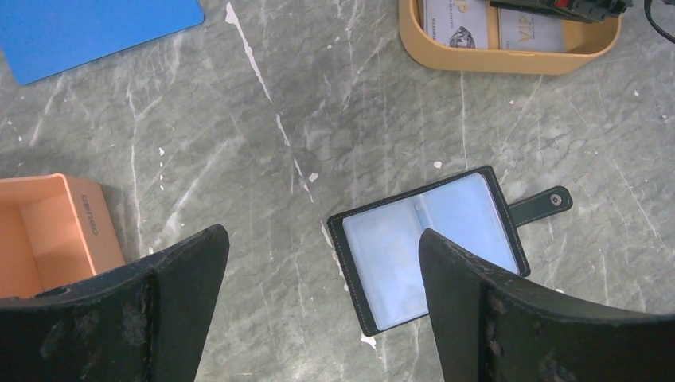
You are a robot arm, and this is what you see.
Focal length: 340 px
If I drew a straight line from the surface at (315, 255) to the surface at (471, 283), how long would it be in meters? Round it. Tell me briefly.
Straight line: 0.21 m.
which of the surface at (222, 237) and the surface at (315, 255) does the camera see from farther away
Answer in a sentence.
The surface at (315, 255) is the farther one.
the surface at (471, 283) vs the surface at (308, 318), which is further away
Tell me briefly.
Farther: the surface at (308, 318)
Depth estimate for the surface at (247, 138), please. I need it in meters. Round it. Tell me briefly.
Maybe 0.30 m.
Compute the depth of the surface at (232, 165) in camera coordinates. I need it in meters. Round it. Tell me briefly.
0.29 m.
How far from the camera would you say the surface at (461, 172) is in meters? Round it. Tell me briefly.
Around 0.31 m.
